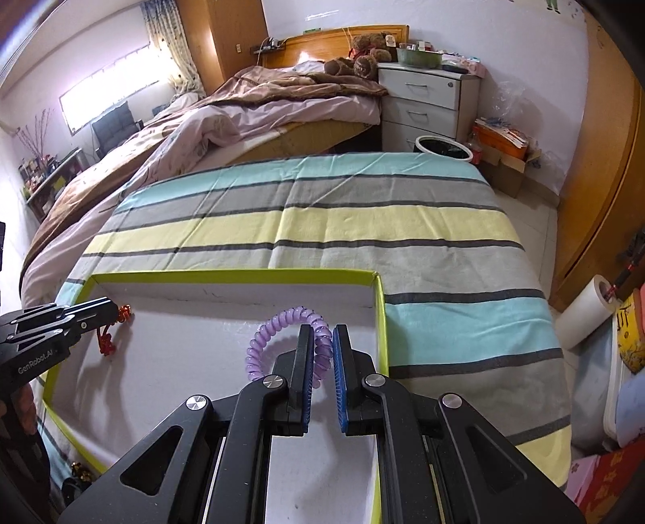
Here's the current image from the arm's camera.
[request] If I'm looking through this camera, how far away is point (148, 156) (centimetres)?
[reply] 69.1
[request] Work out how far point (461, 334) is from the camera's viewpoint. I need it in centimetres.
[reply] 13.4
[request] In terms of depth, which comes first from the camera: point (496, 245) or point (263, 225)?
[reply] point (496, 245)
